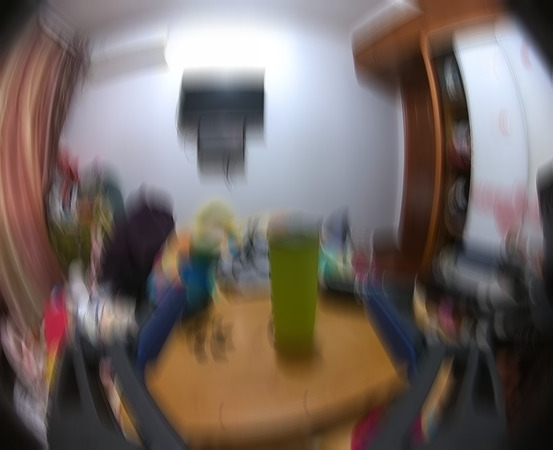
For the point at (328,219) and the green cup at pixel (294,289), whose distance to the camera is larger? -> The point at (328,219) is more distant.
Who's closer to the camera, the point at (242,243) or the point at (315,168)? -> The closer one is the point at (242,243).
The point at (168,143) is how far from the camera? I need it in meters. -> It's roughly 1.60 metres from the lens.
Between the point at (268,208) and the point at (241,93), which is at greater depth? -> The point at (268,208) is the farther one.
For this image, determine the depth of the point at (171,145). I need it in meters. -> Around 1.61 metres.
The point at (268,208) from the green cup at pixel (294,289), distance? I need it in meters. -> My estimate is 1.76 metres.
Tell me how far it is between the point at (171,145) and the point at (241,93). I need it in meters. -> 0.76 metres or so.
